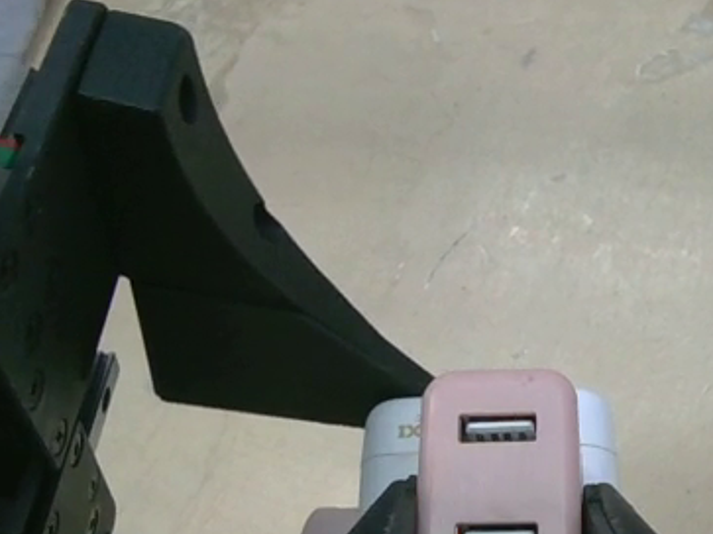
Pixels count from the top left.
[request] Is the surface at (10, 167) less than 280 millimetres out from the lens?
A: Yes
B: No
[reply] A
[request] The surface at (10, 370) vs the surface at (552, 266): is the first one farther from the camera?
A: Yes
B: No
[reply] B
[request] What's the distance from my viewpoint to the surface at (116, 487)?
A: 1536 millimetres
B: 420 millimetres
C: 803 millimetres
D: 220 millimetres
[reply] B
